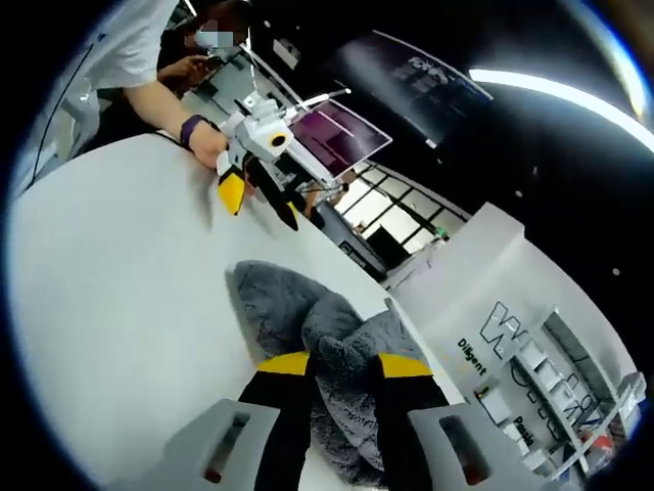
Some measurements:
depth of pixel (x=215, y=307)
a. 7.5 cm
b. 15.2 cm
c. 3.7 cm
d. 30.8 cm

b

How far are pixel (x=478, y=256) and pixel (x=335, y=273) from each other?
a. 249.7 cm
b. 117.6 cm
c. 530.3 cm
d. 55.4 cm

a

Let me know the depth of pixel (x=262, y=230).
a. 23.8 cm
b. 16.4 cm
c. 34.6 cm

c

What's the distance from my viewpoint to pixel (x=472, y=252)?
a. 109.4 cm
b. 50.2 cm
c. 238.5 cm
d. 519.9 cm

c

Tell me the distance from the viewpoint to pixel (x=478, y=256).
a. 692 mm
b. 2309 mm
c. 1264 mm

b

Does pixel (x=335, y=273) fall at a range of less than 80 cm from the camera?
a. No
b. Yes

b

